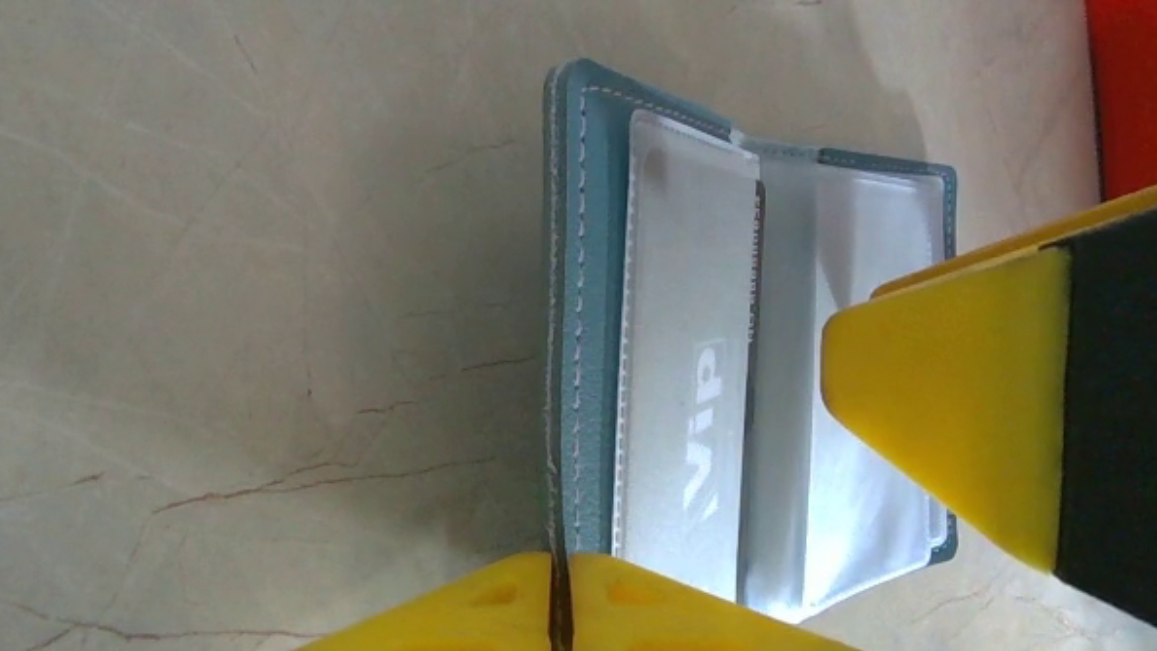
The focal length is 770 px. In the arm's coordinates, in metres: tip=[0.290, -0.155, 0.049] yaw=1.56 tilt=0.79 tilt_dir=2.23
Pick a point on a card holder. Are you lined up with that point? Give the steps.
Card holder: at (585, 324)
Spot straight below the gripper: (433, 537)
Offset right in the picture ≈ 0.010 m
Offset up in the picture ≈ 0.032 m
Picture right, in the arm's axes = (cos(yaw), sin(yaw)) = (cos(1.56), sin(1.56)) = (0.011, 1.000)
Picture up, in the arm's axes = (-sin(yaw), cos(yaw)) = (-1.000, 0.011)
Move = offset right × picture right + offset up × picture up = 0.010 × (0.011, 1.000) + 0.032 × (-1.000, 0.011) = (-0.032, 0.010) m
New position = tip + move = (0.290, -0.155) + (-0.032, 0.010) = (0.258, -0.145) m
Distance to move = √((-0.032)² + 0.010²) = 0.034 m
Lined up (within 0.02 m)? 0.034 ≥ 0.02, so no
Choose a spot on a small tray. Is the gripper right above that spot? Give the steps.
Small tray: at (1140, 61)
Spot straight below the gripper: (433, 537)
Offset right in the picture ≈ 0.247 m
Offset up in the picture ≈ 0.114 m
Picture right, in the arm's axes = (cos(yaw), sin(yaw)) = (cos(1.56), sin(1.56)) = (0.011, 1.000)
Picture up, in the arm's axes = (-sin(yaw), cos(yaw)) = (-1.000, 0.011)
Move = offset right × picture right + offset up × picture up = 0.247 × (0.011, 1.000) + 0.114 × (-1.000, 0.011) = (-0.111, 0.248) m
New position = tip + move = (0.290, -0.155) + (-0.111, 0.248) = (0.179, 0.093) m
Distance to move = √((-0.111)² + 0.248²) = 0.272 m
Lined up (within 0.02 m)? 0.272 ≥ 0.02, so no
